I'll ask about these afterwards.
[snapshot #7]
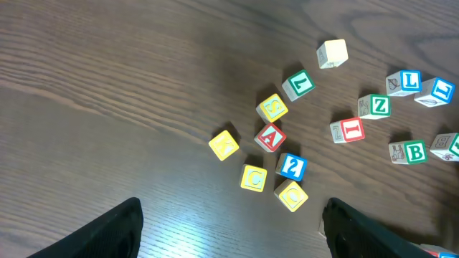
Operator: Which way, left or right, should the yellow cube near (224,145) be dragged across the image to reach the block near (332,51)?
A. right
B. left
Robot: A
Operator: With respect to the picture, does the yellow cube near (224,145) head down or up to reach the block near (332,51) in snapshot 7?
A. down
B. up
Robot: B
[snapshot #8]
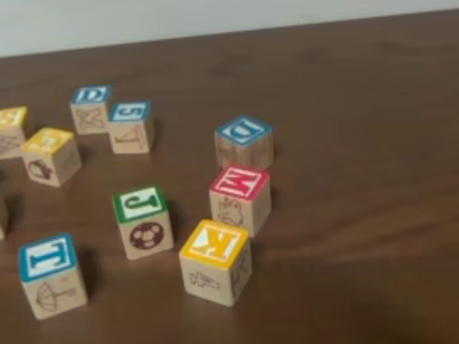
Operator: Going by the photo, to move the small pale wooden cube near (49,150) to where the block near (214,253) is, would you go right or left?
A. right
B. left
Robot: A
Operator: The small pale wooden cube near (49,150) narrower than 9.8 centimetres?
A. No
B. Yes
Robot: B
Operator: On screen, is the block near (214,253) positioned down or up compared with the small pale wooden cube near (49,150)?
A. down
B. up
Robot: A
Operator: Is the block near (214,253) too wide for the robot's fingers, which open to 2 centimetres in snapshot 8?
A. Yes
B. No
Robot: A
